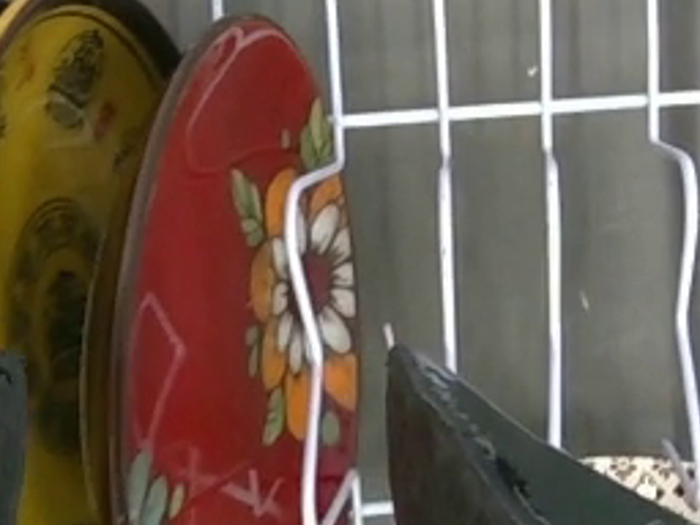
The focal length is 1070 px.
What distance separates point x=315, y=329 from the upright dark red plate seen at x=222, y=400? 6.6 centimetres
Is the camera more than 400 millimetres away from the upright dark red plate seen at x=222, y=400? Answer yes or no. No
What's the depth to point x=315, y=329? 29.9 centimetres
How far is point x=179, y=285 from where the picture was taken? 20.4 centimetres
